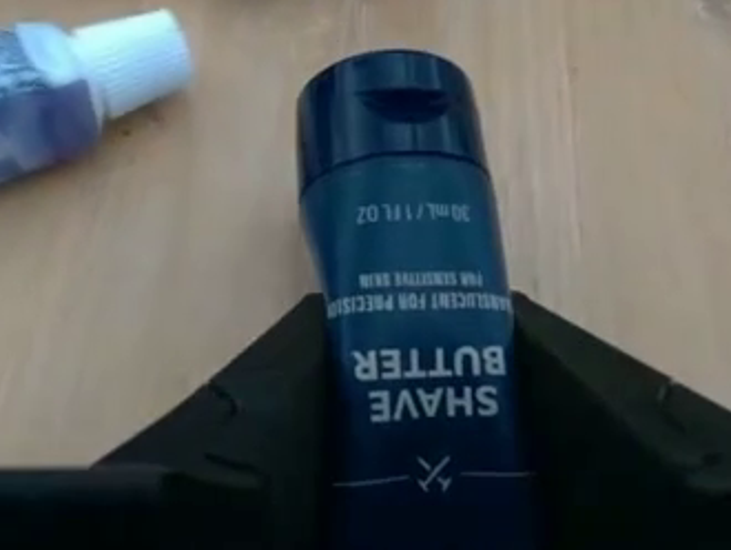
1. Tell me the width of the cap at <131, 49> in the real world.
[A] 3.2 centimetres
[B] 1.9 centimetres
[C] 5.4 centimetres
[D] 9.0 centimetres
[B] 1.9 centimetres
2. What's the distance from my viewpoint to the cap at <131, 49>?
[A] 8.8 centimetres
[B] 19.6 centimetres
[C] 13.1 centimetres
[C] 13.1 centimetres
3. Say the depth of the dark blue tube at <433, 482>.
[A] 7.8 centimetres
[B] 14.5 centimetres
[A] 7.8 centimetres
